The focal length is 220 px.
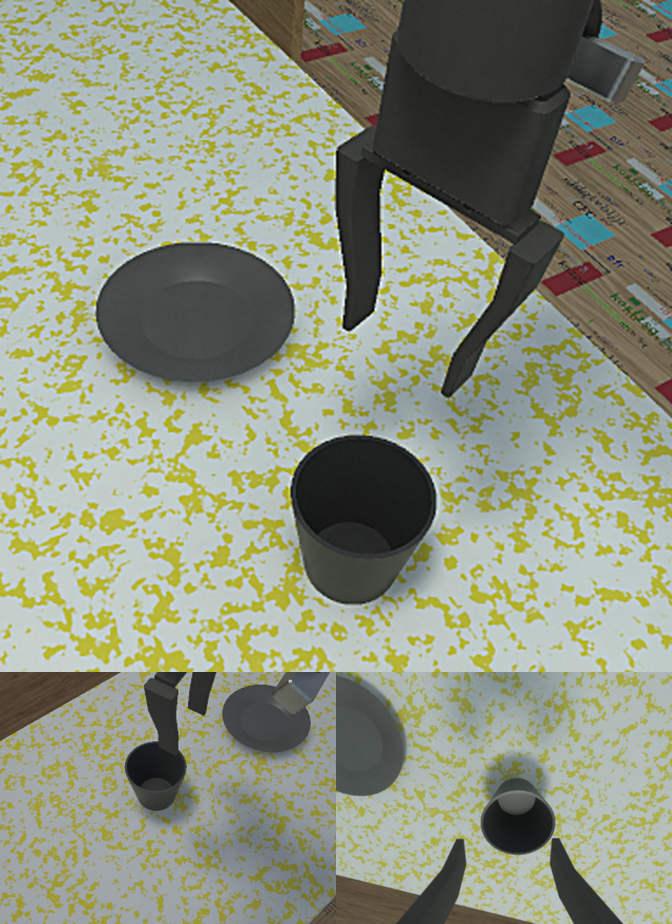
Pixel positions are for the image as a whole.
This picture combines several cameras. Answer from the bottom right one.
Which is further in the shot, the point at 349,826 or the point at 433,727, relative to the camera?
the point at 349,826

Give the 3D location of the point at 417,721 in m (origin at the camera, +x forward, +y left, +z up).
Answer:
(0.281, 0.112, 0.099)

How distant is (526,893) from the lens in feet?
1.312

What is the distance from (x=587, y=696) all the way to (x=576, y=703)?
14 mm

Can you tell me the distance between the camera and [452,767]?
30.5 centimetres

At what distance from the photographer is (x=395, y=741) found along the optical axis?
27.9cm

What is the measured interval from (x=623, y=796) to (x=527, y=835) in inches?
6.05

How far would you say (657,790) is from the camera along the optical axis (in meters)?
0.309

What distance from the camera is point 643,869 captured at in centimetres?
36.8

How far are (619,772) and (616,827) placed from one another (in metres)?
0.090

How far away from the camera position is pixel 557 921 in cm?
42.9

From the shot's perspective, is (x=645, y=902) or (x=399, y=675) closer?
(x=399, y=675)

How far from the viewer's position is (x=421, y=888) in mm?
405

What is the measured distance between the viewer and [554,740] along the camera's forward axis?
0.935ft

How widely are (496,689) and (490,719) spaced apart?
0.035 metres

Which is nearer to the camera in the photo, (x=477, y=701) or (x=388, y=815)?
(x=477, y=701)

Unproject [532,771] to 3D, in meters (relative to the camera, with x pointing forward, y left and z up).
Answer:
(0.303, -0.041, 0.037)
